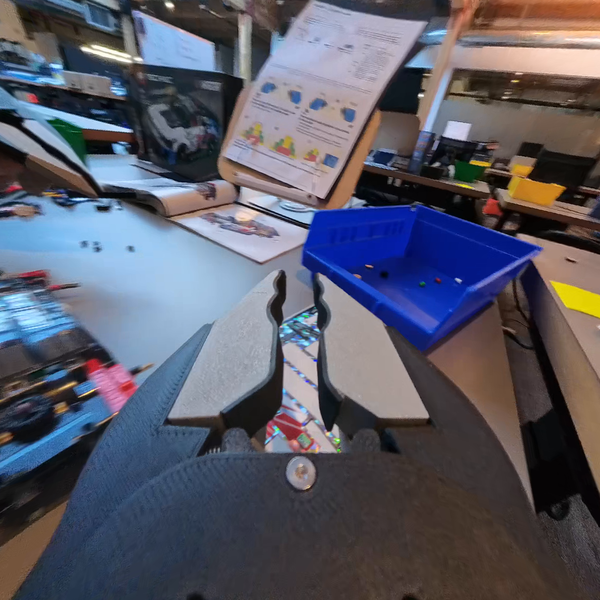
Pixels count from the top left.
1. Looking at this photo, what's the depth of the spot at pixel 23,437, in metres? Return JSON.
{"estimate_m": 0.123}
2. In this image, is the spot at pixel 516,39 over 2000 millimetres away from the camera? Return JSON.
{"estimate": true}
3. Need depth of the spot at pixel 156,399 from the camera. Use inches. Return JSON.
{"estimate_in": 2.7}
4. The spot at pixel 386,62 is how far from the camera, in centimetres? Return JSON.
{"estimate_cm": 51.9}
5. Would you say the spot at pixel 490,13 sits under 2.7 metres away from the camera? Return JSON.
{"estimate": false}
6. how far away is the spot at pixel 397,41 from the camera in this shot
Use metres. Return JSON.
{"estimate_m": 0.528}
